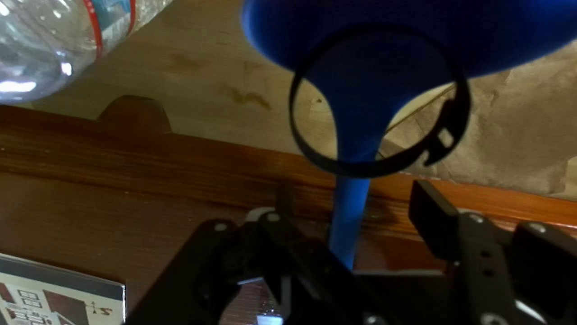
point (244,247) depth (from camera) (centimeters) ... 11.4
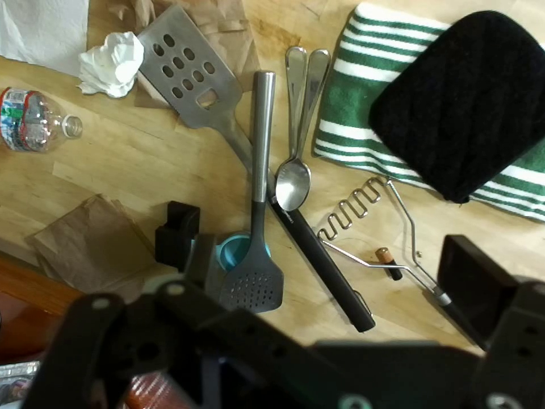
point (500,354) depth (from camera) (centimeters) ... 8.5
